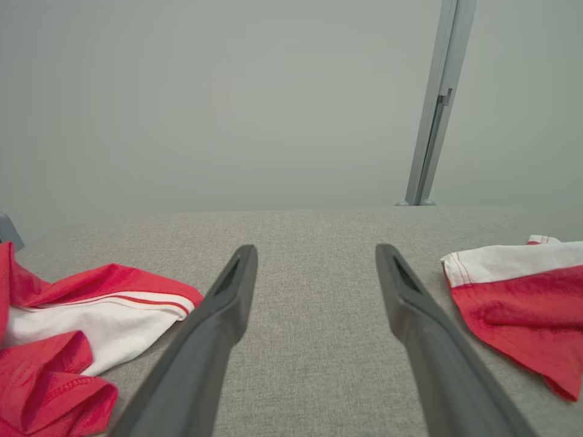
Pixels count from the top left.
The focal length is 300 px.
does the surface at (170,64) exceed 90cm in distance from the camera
No
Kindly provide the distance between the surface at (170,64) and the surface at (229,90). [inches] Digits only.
4.4
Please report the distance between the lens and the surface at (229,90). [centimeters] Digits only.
61.4
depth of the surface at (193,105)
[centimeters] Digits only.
62.6
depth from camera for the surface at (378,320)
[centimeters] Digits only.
22.3
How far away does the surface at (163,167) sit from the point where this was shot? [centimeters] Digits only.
68.4
